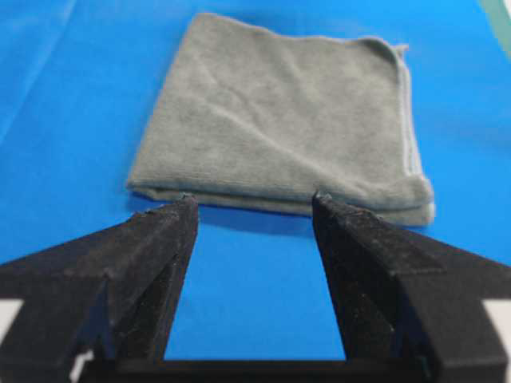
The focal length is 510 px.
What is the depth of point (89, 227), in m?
0.35
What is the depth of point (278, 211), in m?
0.38
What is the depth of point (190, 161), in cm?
38.6
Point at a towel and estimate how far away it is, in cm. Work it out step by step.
Pixel: (267, 119)
Edge pixels: (157, 103), (412, 130)
Apparent size = sqrt((412 - 157)^2 + (130 - 103)^2) = 256 px
Physical size: about 22.5 cm
Depth = focal length * physical size / apparent size = 510 * 22.5 / 256 = 44.8 cm
